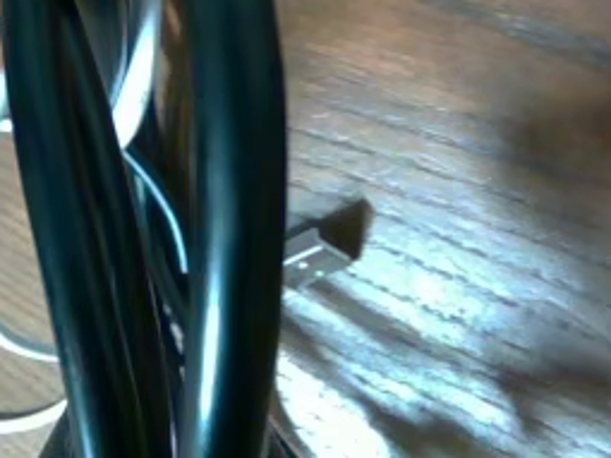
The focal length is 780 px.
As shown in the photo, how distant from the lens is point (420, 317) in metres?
0.15

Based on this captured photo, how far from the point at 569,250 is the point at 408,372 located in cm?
3.6

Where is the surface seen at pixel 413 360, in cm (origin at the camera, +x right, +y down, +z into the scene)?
(1.8, 2.3, 14.9)

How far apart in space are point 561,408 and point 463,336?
0.71 inches

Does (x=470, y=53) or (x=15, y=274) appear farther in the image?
(x=15, y=274)

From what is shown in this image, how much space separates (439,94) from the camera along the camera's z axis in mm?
140

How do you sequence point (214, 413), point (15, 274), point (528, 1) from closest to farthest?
point (214, 413) < point (528, 1) < point (15, 274)

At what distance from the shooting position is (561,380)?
0.453 ft

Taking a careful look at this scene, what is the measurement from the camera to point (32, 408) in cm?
19.9

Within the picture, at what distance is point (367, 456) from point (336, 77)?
71 millimetres

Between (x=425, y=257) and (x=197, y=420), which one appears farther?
(x=425, y=257)

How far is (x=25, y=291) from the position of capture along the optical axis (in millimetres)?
194

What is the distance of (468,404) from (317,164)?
0.05 metres

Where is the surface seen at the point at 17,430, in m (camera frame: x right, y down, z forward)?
(-0.077, 0.054, 0.202)

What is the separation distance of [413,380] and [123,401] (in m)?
0.09

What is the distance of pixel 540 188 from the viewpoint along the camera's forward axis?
135 mm

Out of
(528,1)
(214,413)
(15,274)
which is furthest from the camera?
(15,274)

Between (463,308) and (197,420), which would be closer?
(197,420)

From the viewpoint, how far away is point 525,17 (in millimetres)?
132

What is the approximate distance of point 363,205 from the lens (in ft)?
0.49

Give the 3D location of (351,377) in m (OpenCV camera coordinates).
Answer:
(0.008, 0.028, 0.155)

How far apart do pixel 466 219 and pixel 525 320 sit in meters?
0.02

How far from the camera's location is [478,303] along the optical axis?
14.2 cm
